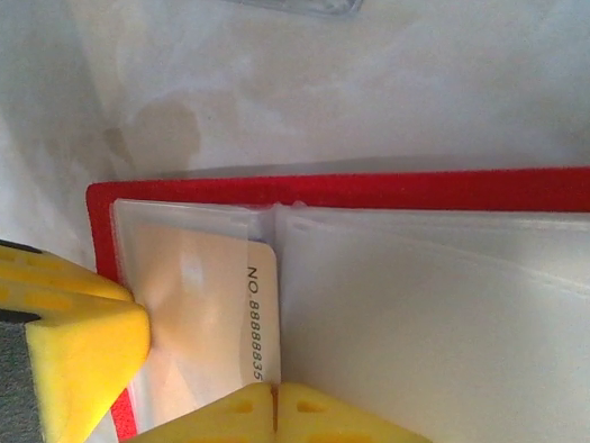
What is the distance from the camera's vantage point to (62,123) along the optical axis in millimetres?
138

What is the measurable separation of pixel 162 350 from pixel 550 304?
95mm

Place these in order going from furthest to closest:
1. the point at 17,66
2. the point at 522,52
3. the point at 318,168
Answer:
the point at 17,66, the point at 318,168, the point at 522,52

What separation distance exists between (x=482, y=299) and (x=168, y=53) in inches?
3.43

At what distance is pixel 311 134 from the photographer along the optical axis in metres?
0.087

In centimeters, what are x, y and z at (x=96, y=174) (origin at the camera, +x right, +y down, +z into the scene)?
(-6.1, -1.4, 13.3)

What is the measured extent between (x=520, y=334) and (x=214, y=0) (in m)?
0.087

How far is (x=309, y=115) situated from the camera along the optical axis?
8.7 centimetres

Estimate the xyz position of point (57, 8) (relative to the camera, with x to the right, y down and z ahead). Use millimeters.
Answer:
(-70, -63, 128)

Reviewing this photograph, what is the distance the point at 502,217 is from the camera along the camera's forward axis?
6.8 centimetres

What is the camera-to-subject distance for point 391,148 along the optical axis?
0.258 feet

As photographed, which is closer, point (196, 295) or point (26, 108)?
point (196, 295)

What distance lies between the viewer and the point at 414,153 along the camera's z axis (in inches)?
3.02

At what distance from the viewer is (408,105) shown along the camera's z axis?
0.076m

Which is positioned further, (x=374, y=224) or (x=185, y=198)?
(x=185, y=198)

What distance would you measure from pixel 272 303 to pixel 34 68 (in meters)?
0.117

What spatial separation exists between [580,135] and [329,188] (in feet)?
0.130

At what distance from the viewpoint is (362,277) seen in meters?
0.082

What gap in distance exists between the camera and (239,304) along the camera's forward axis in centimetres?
9.7

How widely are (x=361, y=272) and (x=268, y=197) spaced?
26 millimetres

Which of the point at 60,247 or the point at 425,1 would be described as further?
the point at 60,247

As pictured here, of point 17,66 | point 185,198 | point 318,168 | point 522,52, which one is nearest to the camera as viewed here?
point 522,52

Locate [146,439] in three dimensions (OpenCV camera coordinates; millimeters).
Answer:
(-23, 34, 65)
